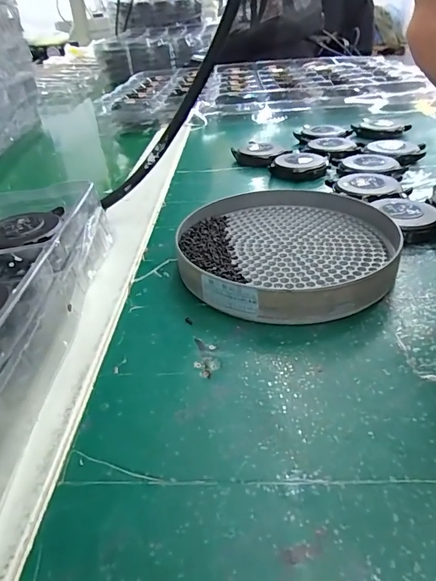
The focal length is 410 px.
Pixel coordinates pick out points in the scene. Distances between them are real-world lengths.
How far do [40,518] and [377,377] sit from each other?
0.394 feet

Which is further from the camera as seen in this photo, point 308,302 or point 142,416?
point 308,302

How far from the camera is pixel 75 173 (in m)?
1.06

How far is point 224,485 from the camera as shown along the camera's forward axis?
0.12m

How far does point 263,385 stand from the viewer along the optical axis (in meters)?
0.15

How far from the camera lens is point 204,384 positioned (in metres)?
0.15

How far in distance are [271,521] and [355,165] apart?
27.8cm

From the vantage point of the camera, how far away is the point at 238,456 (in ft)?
0.42

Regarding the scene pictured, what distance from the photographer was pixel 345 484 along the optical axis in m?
0.12

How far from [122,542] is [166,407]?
0.05 metres

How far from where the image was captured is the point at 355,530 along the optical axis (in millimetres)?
108

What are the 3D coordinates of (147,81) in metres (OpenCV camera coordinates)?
(-0.120, -0.358, 0.696)

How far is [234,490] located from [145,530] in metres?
0.03

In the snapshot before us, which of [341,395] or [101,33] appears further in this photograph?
[101,33]

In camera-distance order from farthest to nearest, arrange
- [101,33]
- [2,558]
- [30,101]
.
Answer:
[101,33]
[30,101]
[2,558]

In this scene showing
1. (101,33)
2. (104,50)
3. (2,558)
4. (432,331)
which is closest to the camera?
(2,558)

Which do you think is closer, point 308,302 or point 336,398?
point 336,398

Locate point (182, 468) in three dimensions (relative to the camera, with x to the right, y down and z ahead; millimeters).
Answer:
(-11, 55, 126)

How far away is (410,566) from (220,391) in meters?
0.07

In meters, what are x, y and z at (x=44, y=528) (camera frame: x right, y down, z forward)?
(-0.048, 0.066, 0.113)

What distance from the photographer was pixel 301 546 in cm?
10.5

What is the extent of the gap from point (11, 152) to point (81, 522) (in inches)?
22.35

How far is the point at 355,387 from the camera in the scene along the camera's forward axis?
0.488 ft
